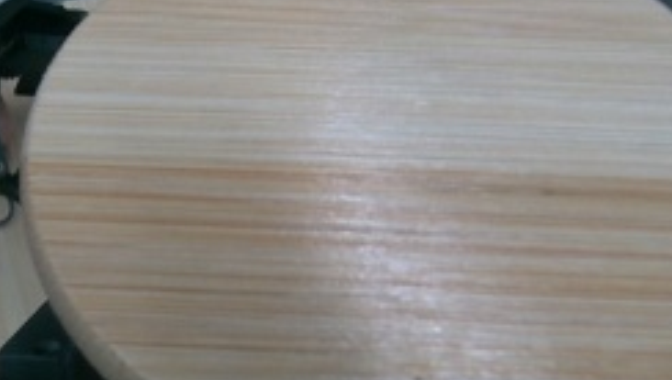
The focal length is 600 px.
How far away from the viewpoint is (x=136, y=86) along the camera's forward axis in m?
0.07

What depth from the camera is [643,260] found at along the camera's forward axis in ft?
0.20

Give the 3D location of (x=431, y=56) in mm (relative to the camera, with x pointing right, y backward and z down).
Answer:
(11, -74, -16)

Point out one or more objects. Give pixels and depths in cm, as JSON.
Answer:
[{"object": "lid", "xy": [411, 188], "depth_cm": 6.3}]

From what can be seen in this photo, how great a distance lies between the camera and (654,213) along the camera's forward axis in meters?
0.06

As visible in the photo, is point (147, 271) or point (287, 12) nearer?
point (147, 271)

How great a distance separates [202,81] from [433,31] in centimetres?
2.9

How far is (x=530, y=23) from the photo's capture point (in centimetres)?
7.9

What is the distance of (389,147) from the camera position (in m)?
0.07

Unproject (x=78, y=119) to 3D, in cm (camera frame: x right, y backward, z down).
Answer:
(-2.8, -6.5, -0.8)

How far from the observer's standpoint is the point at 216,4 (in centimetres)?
7.7

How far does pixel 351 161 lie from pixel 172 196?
0.062 ft

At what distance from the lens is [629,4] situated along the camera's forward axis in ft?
0.28

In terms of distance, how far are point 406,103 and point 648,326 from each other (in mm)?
34

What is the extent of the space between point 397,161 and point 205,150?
20mm

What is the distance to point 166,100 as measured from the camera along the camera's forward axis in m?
0.07
